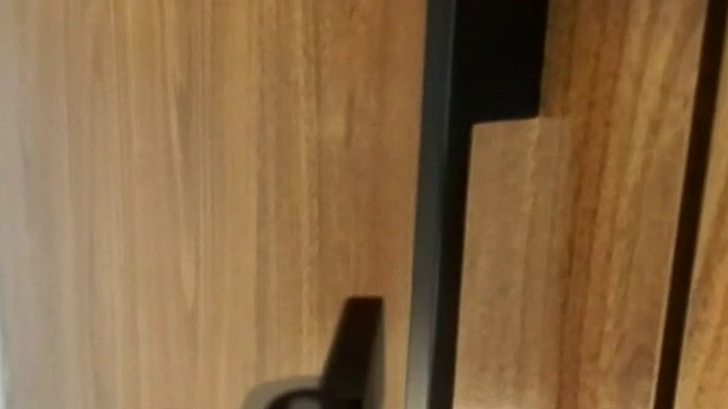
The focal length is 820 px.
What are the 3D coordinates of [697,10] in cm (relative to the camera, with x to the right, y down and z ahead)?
(7.4, -4.3, 17.8)

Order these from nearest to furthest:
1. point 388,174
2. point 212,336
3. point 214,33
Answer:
1. point 388,174
2. point 214,33
3. point 212,336

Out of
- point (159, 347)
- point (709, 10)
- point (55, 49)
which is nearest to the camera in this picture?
point (709, 10)

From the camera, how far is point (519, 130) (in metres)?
0.225

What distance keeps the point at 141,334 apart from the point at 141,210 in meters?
0.073

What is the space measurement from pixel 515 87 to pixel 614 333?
69mm

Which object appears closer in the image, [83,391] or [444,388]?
[444,388]

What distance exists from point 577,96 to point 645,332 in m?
0.062

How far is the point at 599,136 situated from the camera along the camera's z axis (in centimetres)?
20.3

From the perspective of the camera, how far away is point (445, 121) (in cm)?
20.2

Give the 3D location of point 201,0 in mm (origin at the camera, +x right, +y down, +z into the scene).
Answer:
(-70, -89, 373)

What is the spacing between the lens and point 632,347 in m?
0.201

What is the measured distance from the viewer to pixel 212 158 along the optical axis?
1.250 feet

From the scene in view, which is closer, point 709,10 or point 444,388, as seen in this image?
point 709,10

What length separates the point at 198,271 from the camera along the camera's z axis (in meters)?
0.405

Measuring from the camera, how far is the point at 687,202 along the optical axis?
18.5cm

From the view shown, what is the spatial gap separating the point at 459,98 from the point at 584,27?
0.037 m

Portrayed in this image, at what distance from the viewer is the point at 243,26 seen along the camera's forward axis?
0.346 meters

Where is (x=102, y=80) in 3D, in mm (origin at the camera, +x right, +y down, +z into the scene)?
(-144, -69, 479)

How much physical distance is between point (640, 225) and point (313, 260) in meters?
0.155

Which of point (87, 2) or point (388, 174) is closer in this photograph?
point (388, 174)

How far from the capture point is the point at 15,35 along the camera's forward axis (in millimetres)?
594

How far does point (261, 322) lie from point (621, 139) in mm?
207
